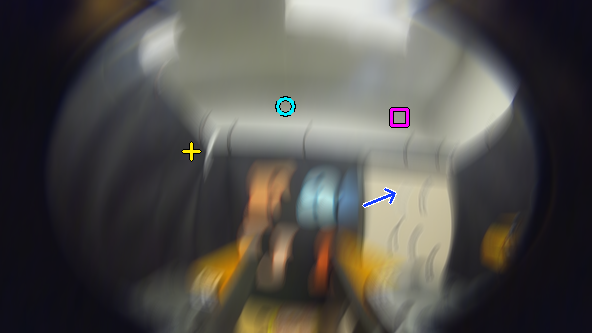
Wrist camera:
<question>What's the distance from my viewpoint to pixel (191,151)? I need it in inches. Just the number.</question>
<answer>34.0</answer>
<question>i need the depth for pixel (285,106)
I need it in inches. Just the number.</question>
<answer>76.6</answer>
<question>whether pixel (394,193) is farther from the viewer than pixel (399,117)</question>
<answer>No</answer>
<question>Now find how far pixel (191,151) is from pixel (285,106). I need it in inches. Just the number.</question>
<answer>56.3</answer>
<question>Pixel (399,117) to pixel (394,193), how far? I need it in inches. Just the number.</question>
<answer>78.6</answer>
